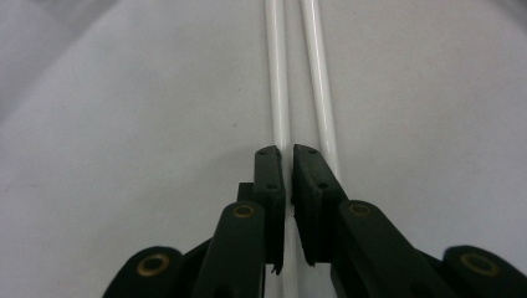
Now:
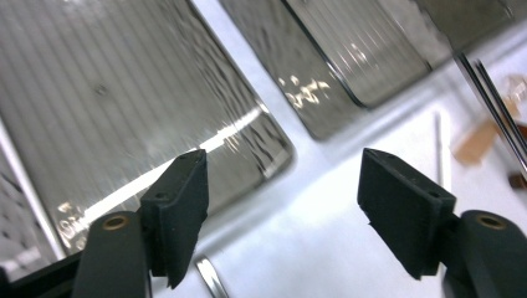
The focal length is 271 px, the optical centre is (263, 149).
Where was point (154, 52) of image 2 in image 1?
out of view
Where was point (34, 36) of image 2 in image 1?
out of view
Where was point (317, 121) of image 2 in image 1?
out of view
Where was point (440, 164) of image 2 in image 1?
out of view
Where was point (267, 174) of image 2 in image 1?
out of view
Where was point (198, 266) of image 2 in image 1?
out of view
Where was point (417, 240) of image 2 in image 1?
on the gripper
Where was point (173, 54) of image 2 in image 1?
out of view
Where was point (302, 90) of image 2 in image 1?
out of view
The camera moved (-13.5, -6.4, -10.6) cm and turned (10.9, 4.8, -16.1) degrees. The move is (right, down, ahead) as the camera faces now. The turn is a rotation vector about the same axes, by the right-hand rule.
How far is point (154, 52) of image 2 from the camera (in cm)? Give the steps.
Same point in image 1: out of view, so can't triangulate
Depth by eye ≈ 22.4 cm
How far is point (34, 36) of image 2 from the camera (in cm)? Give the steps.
Same point in image 1: out of view, so can't triangulate
Depth by eye ≈ 21.2 cm
